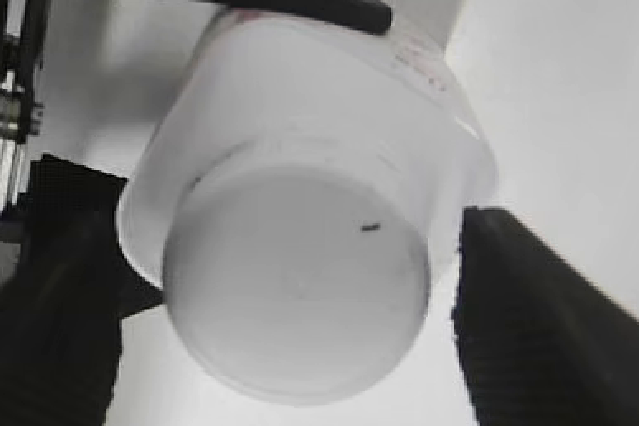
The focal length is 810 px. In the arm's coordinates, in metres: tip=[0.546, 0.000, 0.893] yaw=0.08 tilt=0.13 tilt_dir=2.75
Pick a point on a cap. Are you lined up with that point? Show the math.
Cap: at (298, 286)
Where the gripper would land: (290, 272)
Error right in the picture ≈ 0.002 m
Error up in the picture ≈ 0.005 m
Picture right, in the arm's axes = (cos(yaw), sin(yaw)) = (cos(0.08), sin(0.08)) = (0.997, 0.080)
Picture up, in the arm's axes = (-sin(yaw), cos(yaw)) = (-0.080, 0.997)
Move = error right · picture right + error up · picture up = 0.002 · (0.997, 0.080) + 0.005 · (-0.080, 0.997) = (0.002, 0.005) m
Goal = tip + move = (0.546, 0.000) + (0.002, 0.005) = (0.548, 0.005) m
Length of the move = √(0.002² + 0.005²) = 0.005 m
Lined up (within 0.02 m)? 0.005 < 0.02, so yes
